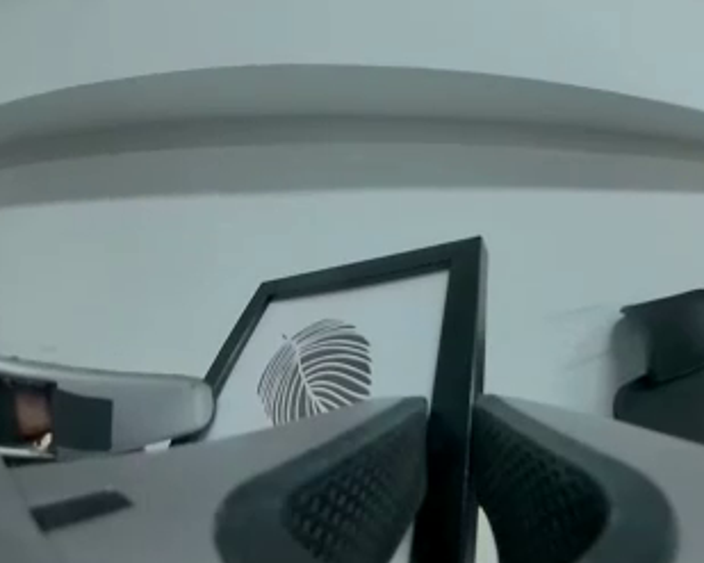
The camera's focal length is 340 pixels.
the spot at pixel column 550, row 454 → the spot at pixel column 226, row 67 length (centimetres): 61.3
the spot at pixel column 536, row 10 → the spot at pixel column 301, row 304 length (centimetres): 73.4
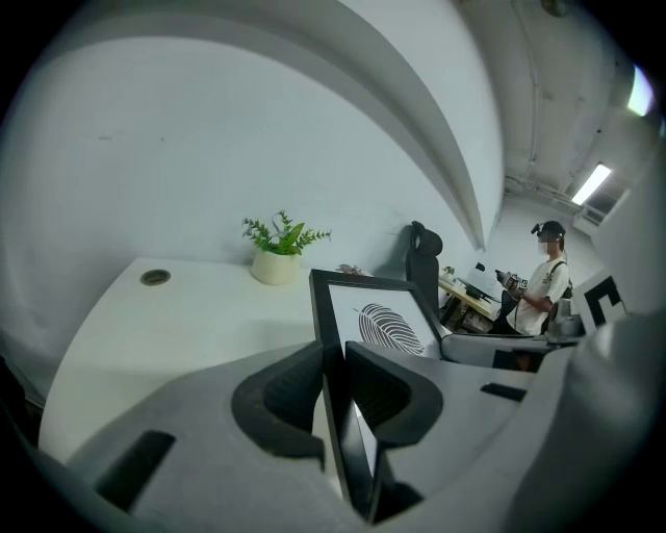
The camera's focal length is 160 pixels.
the spot at pixel column 202, row 297 → the potted green plant near column 278, row 250 length (centimetres): 19.8
the spot at pixel column 454, row 172 → the spot at pixel column 237, row 355 length (centimetres): 129.3
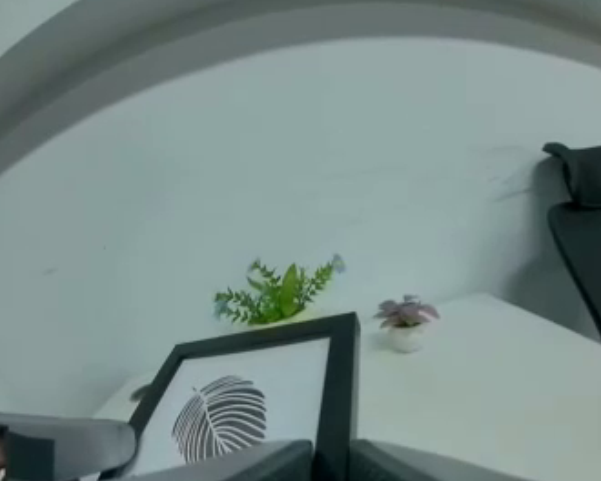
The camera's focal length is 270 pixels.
the spot at pixel column 210, row 62 → the smaller plant near column 408, row 319 length (centimetres): 60.4
the spot at pixel column 363, row 235 → the spot at pixel column 523, row 261 length (centimetres): 41.3
